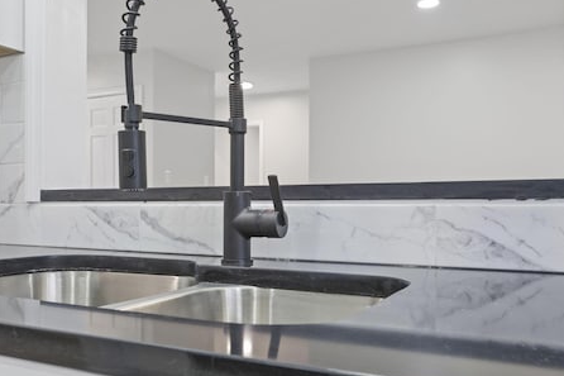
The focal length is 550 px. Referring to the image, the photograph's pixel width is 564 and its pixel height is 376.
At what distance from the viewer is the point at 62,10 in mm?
1503

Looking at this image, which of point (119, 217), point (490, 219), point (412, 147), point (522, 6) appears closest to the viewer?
point (490, 219)

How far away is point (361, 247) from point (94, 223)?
0.68 meters

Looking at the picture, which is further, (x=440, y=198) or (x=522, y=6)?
(x=522, y=6)

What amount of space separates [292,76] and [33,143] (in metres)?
5.42

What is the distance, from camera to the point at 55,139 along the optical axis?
1.45 metres

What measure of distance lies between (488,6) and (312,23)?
54.0 inches

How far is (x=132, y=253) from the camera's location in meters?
1.26

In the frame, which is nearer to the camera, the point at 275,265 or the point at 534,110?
the point at 275,265

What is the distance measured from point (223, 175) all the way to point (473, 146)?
10.2ft

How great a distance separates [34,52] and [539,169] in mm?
4536

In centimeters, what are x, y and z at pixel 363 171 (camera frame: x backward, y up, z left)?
(-556, 16, -80)

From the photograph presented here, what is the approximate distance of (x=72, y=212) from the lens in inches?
54.0

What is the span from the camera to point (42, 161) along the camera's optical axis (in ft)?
4.67

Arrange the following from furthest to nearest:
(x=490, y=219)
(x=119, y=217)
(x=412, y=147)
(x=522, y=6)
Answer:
(x=412, y=147), (x=522, y=6), (x=119, y=217), (x=490, y=219)

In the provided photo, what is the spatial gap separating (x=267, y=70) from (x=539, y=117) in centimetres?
284

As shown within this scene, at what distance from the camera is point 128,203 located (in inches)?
51.9

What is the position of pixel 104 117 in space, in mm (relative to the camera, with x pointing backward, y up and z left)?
(-5367, 697, 1750)

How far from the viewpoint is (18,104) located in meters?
1.45

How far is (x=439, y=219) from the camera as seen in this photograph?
1.02m

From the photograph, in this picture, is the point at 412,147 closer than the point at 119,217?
No

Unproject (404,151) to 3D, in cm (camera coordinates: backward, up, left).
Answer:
(-545, 35, -116)

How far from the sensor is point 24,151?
4.71 feet
